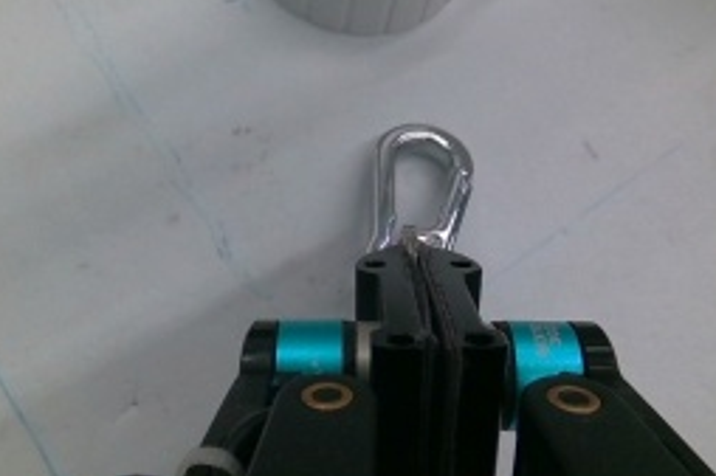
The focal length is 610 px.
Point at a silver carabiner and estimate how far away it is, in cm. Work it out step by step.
Location: (421, 139)
Edges: (377, 185), (470, 192)
Span in pixels = √((470 − 377)² + (192 − 185)²) = 93 px
Real span ≈ 2.3 cm
Distance from the camera = focal length × real span ÷ span in pixels = 610 × 2.3 ÷ 93 = 15.1 cm
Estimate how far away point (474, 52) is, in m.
0.158
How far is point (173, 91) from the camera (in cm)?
14.4
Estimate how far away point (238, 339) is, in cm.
13.3
